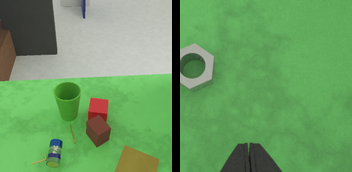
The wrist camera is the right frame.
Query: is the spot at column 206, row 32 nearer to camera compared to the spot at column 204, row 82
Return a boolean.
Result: False
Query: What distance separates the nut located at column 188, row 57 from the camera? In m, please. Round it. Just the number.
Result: 0.20
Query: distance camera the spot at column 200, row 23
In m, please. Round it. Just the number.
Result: 0.22
